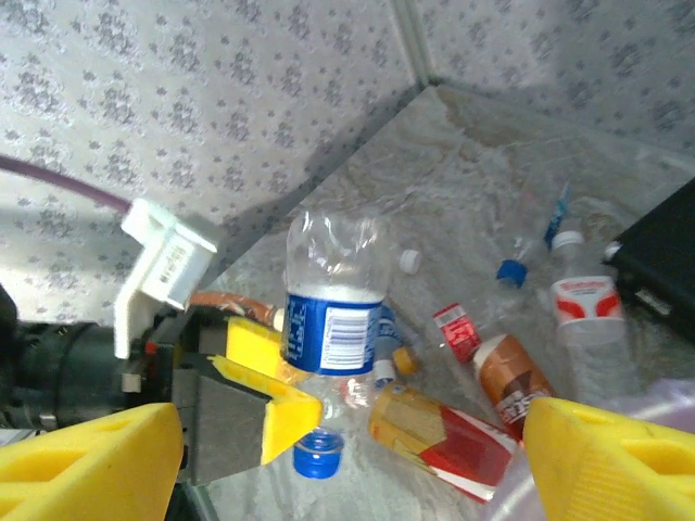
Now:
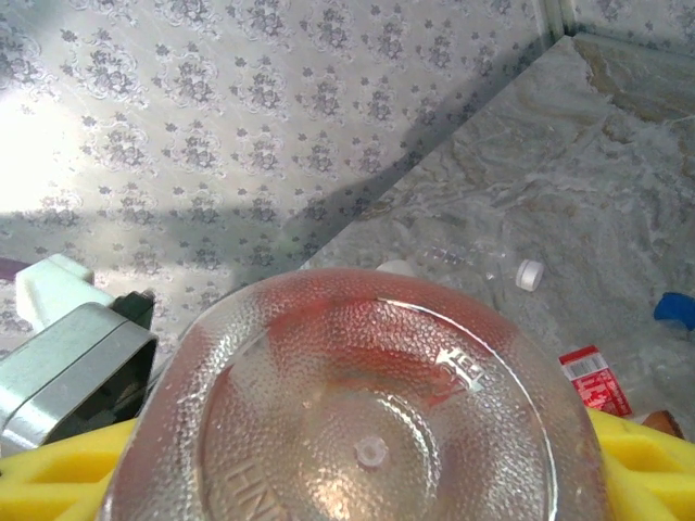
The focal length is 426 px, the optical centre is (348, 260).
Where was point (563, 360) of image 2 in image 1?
[435, 315]
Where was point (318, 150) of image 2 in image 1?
[232, 171]
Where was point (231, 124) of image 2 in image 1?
[152, 145]
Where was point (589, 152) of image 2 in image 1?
[450, 169]
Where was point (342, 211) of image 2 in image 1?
[254, 227]
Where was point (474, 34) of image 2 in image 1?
[360, 80]
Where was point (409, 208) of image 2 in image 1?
hidden
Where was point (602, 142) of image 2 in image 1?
[459, 162]
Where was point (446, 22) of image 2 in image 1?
[337, 69]
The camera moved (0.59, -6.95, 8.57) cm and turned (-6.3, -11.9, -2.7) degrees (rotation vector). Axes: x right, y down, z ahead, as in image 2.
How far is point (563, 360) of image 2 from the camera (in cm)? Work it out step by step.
Same point in image 1: (435, 315)
Lens distortion: small
With the camera's turn undone = (435, 315) rotated by (6.3, 11.9, 2.7) degrees = (530, 276)
Disparity in y = 276 - 360 = -84 px
Pixels from centre = 276 - 260 = 16 px
Depth = (focal length * move down - pixels from centre * move ahead) / disparity = (426 * (-6.95) - 16 * 8.57) / (-84) = (-2960.7 - 137.12) / (-84) = -3097.82 / (-84) = 36.9 cm
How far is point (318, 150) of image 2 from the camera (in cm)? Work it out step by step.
Same point in image 1: (232, 171)
Lens distortion: small
With the camera's turn undone = (232, 171) rotated by (6.3, 11.9, 2.7) degrees = (327, 121)
Disparity in y = 121 - 150 = -29 px
Pixels from centre = 121 - 260 = -139 px
Depth = (focal length * move down - pixels from centre * move ahead) / disparity = (426 * (-6.95) - (-139) * 8.57) / (-29) = (-2960.7 - (-1191.23)) / (-29) = -1769.47 / (-29) = 61.0 cm
